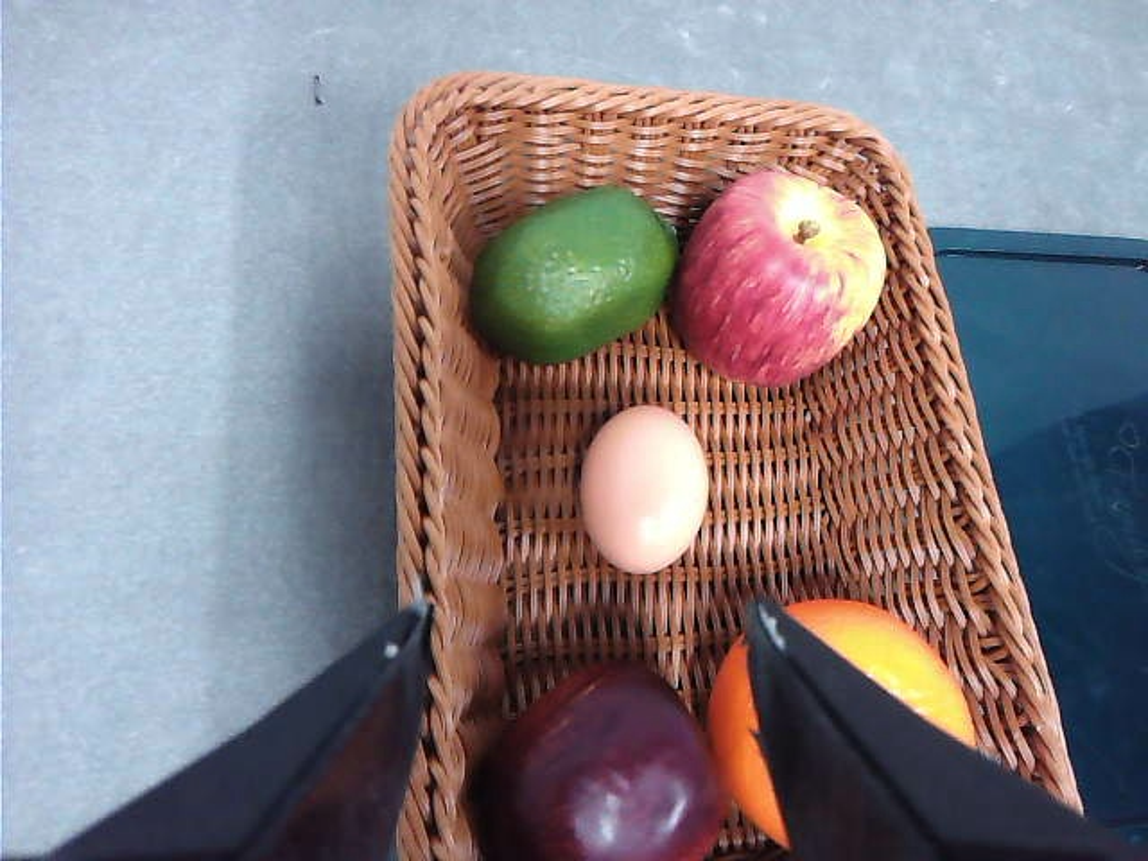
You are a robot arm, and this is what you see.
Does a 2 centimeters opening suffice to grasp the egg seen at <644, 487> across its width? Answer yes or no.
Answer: no
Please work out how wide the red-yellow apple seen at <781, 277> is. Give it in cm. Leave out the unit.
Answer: 6.9
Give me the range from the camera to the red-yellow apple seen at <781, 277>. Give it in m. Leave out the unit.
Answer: 0.270
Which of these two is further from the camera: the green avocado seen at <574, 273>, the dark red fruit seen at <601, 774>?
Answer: green avocado
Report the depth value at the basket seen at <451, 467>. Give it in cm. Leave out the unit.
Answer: 24.7
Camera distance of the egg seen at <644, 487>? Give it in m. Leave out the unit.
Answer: 0.267
